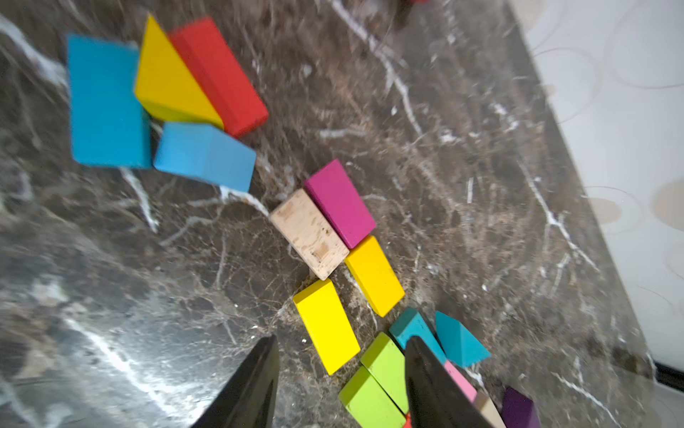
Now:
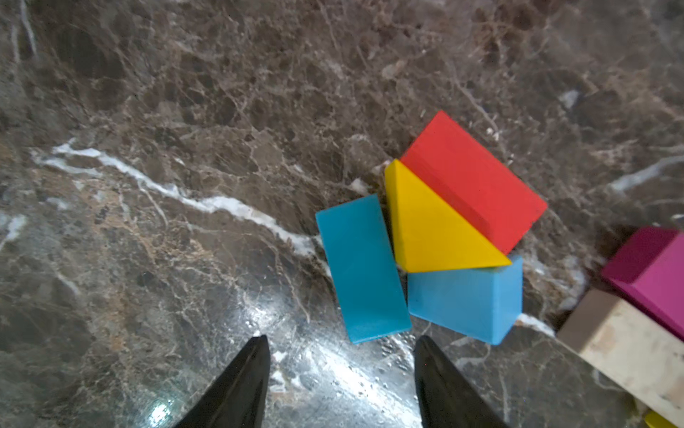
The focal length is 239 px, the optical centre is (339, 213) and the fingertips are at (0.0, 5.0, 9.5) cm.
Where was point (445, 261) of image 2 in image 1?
[172, 101]
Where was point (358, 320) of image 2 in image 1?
[89, 141]
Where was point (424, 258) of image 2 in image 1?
[154, 92]
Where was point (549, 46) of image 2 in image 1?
[301, 34]
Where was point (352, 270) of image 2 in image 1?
[94, 95]
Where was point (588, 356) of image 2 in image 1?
[276, 219]
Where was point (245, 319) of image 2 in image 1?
out of view
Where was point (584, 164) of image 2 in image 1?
[307, 113]
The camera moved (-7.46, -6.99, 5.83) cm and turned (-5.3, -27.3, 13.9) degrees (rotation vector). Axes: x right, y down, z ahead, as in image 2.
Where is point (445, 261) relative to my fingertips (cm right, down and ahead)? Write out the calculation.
Same point in image 1: (172, 101)
Lens distortion: small
Without the rotation = (172, 101) rotated by (5.3, 27.3, -13.9) degrees = (284, 123)
Shift in x = 284 - 445 = -161 px
Pixels from centre = 284 - 339 = -55 px
Depth = (focal length · move right - pixels from centre · move ahead) / shift = (239 · (-7.46) - (-55) · 5.83) / (-161) = (-1782.94 - (-320.65)) / (-161) = -1462.29 / (-161) = 9.1 cm
Right of the camera = (x - centre x) · depth / focal length = (445 - 339) · 9.1 / 239 = 4.0 cm
Down from the camera = (y - centre y) · depth / focal length = (261 - 213) · 9.1 / 239 = 1.8 cm
From the fingertips = (right, down, depth) - fingertips = (4.0, 1.8, 9.1) - (0.0, 5.0, 9.5) = (4.0, -3.2, -0.4) cm
Between the fingers? no
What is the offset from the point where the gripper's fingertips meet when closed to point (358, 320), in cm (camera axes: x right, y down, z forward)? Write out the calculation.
Same point in image 1: (89, 141)
Lens distortion: small, but non-square pixels can throw off triangulation
Depth by eye ≈ 10.9 cm
Right of the camera ≈ 0.9 cm
Down from the camera ≈ 4.6 cm
From the fingertips = (right, down, depth) - fingertips = (0.9, 4.6, 10.9) - (0.0, 5.0, 9.5) = (0.9, -0.4, 1.4) cm
Between the fingers? maybe
